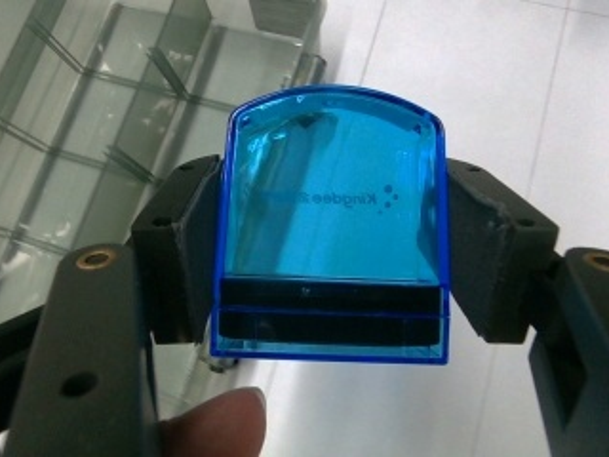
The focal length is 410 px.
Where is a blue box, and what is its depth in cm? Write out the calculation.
Location: (333, 267)
Edge pixels: (329, 358), (338, 86)
Span in pixels = √((338 - 329)² + (358 - 86)²) = 272 px
Actual span ≈ 6.0 cm
Distance from the camera = focal length × actual span / span in pixels = 410 × 6.0 / 272 = 9.0 cm
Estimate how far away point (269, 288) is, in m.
0.087
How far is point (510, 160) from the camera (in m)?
0.202
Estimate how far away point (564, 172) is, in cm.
19.9
